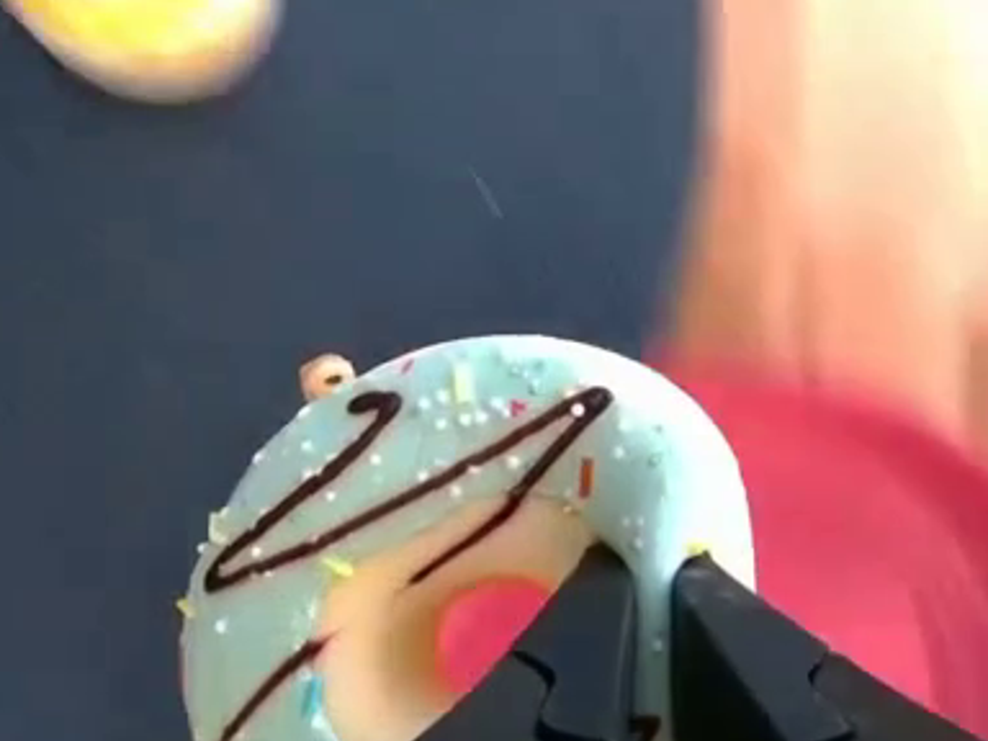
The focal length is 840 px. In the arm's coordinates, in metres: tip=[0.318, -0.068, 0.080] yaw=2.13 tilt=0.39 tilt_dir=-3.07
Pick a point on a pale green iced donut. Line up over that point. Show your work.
Pale green iced donut: at (430, 551)
Spot straight below the gripper: (541, 511)
Gap right in the picture ~ -0.027 m
Gap up in the picture ~ 0.004 m
Picture right, in the arm's axes = (cos(yaw), sin(yaw)) = (cos(2.13), sin(2.13)) = (-0.531, 0.848)
Picture up, in the arm's axes = (-sin(yaw), cos(yaw)) = (-0.848, -0.531)
Move = gap right * picture right + gap up * picture up = -0.027 * (-0.531, 0.848) + 0.004 * (-0.848, -0.531) = (0.011, -0.025) m
New position = tip + move = (0.318, -0.068) + (0.011, -0.025) = (0.329, -0.093) m
Distance to move = sqrt(0.011**2 + (-0.025)**2) = 0.027 m
Lined up already (within 0.02 m)? 0.027 >= 0.02, so no
